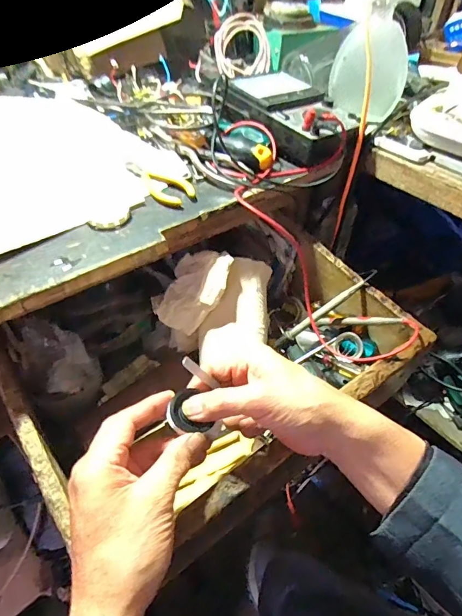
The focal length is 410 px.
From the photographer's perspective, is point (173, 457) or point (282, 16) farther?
point (282, 16)

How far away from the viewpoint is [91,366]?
1.474 feet

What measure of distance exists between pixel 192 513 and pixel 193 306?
0.688 ft

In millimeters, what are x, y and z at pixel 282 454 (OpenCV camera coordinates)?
(43, 124, 345)

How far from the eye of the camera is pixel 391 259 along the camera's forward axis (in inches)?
32.48

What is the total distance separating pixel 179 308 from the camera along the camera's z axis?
452mm

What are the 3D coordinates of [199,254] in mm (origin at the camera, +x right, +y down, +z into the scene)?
(-36, -62, 476)

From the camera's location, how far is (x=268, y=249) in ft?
1.818

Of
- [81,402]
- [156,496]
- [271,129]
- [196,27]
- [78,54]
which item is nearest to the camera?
[156,496]

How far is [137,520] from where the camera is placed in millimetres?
254

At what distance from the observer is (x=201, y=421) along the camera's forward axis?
0.318 metres

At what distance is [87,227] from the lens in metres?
0.399

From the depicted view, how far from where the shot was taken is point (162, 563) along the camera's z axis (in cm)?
25.0

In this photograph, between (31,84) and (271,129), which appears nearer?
(271,129)

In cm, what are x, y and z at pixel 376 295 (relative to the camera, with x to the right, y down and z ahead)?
(17.0, -1.5, 47.4)

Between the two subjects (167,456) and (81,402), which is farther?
(81,402)

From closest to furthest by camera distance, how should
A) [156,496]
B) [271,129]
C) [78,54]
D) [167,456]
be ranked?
[156,496]
[167,456]
[271,129]
[78,54]

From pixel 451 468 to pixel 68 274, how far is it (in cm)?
34.2

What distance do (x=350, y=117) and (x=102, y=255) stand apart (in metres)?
0.353

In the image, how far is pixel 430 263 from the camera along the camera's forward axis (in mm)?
785

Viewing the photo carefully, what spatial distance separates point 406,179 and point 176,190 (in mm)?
282

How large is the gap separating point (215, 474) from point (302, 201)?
0.393 m

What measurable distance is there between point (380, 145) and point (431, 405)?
0.456 m
